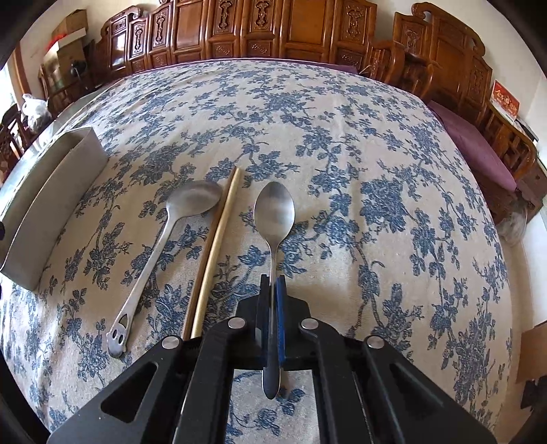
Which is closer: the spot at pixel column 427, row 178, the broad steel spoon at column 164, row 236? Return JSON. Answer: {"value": "broad steel spoon at column 164, row 236"}
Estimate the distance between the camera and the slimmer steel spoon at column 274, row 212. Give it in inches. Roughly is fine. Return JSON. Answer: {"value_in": 6}
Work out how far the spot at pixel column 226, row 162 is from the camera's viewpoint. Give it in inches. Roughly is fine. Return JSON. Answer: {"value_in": 7}
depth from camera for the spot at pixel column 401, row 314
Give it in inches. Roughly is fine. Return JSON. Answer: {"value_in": 5}
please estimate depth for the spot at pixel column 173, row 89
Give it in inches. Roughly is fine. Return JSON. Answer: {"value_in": 13}
